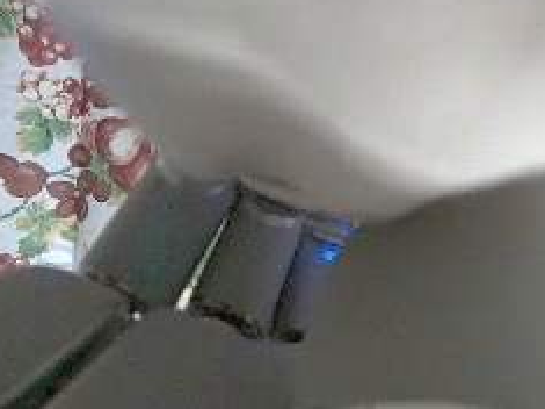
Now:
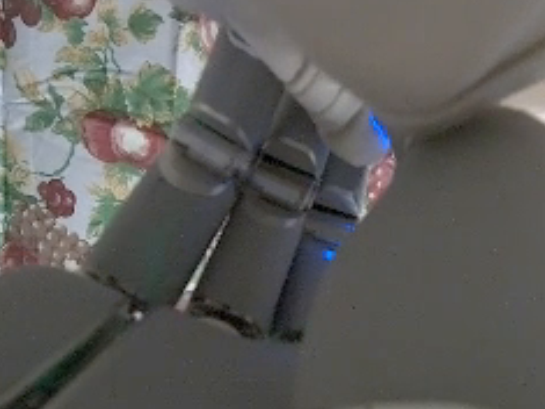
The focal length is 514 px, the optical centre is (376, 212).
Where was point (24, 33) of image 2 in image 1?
[95, 208]
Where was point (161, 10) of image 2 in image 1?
hidden
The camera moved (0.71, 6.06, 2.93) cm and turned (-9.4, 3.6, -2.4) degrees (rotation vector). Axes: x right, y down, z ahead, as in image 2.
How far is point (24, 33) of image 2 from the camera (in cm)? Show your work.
In image 1: (95, 208)
Lens distortion: small, but non-square pixels can throw off triangulation
Depth ≈ 56.3 cm
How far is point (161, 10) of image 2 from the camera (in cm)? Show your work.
In image 1: hidden, so can't triangulate
Depth ≈ 57.2 cm
